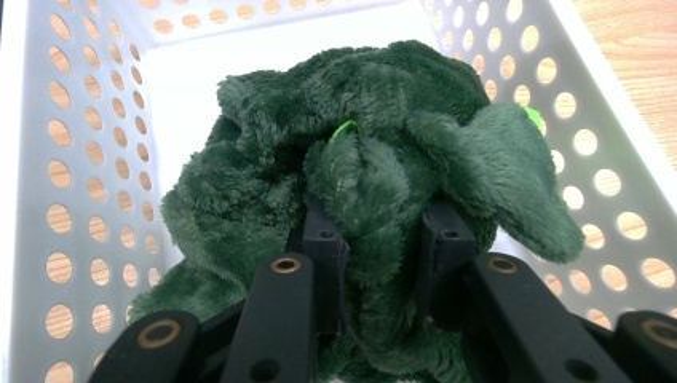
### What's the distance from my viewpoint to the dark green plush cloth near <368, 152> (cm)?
8.6 centimeters

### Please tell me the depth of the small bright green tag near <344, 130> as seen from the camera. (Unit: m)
0.091 meters

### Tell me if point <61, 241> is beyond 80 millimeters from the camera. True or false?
true

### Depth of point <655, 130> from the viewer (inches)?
7.2 inches

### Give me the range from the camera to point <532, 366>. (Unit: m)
0.048 meters

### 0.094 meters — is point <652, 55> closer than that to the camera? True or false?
false

